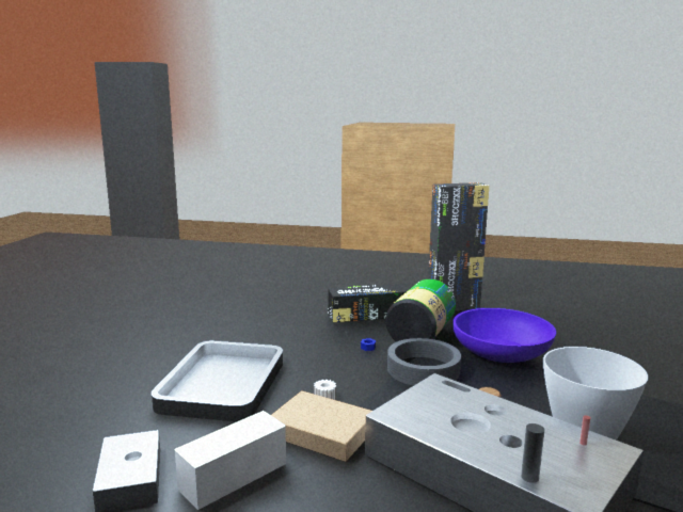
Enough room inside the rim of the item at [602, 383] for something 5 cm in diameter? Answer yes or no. Yes
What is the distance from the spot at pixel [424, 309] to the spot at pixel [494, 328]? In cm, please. 14
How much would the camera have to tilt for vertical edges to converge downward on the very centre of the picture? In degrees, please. 75
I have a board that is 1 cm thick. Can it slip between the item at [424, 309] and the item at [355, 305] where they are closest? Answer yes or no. Yes
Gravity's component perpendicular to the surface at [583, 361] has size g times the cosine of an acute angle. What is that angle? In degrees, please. 79
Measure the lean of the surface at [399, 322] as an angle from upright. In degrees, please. 0
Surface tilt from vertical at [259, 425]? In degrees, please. 90
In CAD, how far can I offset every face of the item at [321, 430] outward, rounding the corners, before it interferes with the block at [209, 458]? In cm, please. 2
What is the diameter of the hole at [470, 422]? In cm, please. 4
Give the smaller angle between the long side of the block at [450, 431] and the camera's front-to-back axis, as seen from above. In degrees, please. 48
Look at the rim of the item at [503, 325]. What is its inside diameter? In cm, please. 13
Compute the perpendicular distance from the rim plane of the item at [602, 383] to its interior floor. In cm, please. 6
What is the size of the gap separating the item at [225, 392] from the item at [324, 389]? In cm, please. 6
